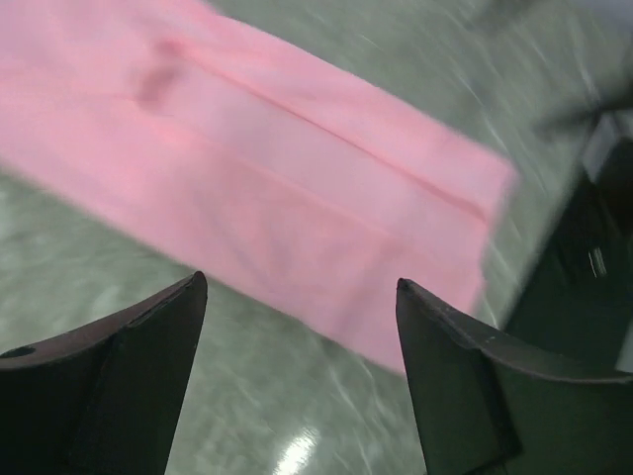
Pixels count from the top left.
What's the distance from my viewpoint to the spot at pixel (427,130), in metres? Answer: 0.423 m
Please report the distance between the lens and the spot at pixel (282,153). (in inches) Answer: 15.2 in
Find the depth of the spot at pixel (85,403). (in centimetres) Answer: 7.3 cm
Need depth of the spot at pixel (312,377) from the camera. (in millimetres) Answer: 334 mm
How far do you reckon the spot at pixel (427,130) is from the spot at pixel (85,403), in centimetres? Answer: 41.6 cm
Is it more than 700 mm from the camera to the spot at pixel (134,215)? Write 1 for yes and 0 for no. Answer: 0
